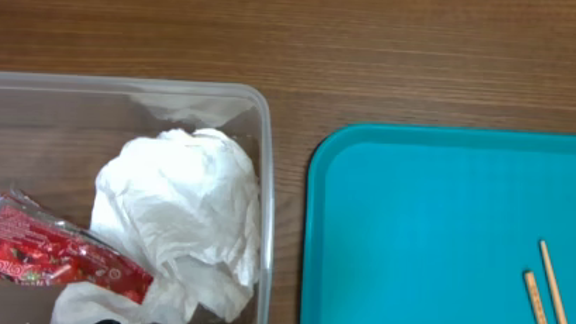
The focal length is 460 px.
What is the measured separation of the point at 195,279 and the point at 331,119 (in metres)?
0.172

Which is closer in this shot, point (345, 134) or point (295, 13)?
point (345, 134)

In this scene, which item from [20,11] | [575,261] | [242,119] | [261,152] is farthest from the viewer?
[20,11]

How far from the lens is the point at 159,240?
35.2cm

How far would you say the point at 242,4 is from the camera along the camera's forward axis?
415 mm

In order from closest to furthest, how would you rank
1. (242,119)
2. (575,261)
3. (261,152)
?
(261,152)
(242,119)
(575,261)

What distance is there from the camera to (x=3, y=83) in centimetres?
30.5

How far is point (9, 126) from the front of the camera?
394 millimetres

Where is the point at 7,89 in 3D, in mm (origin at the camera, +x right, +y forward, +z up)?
(-171, 308, 44)

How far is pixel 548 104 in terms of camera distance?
40.1cm

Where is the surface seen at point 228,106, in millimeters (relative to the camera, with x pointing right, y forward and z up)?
(-39, 320, 37)

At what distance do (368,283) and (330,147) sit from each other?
0.385 feet

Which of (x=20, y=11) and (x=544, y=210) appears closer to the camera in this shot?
(x=544, y=210)

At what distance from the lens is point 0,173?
390mm

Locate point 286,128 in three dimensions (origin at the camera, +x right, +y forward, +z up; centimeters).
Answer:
(0.0, 39.6, 2.8)

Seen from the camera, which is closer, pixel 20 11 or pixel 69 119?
pixel 69 119

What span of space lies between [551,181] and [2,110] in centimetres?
44.3

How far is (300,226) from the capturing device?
1.256 ft

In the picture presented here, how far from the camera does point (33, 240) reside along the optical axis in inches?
13.84

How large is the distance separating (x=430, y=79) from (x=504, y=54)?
7.9 cm

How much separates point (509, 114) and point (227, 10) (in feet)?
0.880

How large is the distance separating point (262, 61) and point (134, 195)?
15.3 centimetres

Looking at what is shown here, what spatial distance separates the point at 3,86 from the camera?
305 millimetres
